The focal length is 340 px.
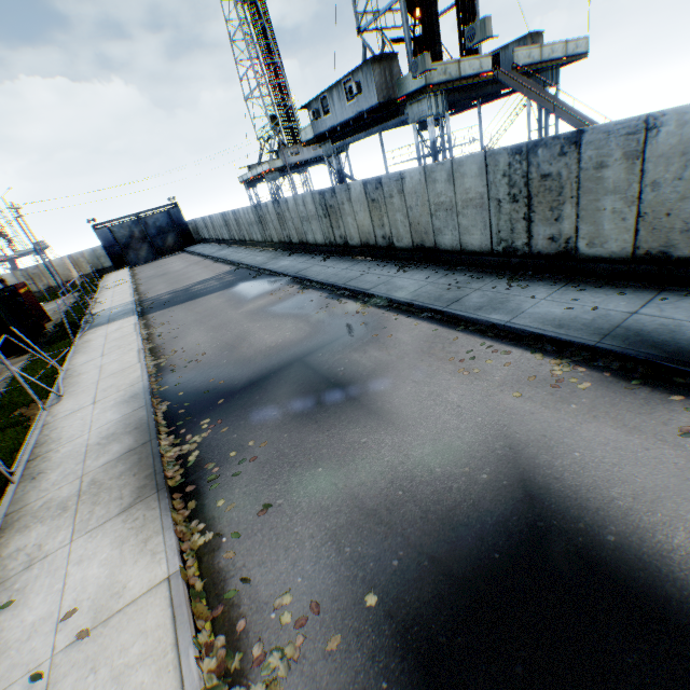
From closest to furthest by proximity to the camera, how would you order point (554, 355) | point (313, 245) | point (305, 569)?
point (305, 569) < point (554, 355) < point (313, 245)

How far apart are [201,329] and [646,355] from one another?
1399 cm

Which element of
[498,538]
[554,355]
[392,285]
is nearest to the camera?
[498,538]

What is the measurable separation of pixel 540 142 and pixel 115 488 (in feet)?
39.1

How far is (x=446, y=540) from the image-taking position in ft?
13.8

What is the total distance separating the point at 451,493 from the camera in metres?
4.74

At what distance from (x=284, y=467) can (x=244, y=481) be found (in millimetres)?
720

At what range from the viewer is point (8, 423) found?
35.0ft

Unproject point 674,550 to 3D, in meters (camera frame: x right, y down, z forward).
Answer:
(3.36, 2.10, 3.52)

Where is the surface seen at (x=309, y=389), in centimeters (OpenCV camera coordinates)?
(-81, 104, 802)

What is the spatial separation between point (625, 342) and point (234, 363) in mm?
9415

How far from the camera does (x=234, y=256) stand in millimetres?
29641

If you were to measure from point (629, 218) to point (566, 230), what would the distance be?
1.33m

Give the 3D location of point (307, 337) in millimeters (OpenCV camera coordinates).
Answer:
(-1151, -217, 10680)

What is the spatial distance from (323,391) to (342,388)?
16.9 inches

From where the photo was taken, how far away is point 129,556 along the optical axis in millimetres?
4957

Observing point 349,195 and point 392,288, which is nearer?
point 392,288

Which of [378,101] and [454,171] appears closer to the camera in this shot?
[454,171]

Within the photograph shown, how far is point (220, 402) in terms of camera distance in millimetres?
8570

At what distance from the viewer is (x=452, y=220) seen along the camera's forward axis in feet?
38.1

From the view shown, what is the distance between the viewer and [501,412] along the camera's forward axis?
582 cm

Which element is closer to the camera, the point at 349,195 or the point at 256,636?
the point at 256,636

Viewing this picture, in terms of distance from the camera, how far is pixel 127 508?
19.2 ft
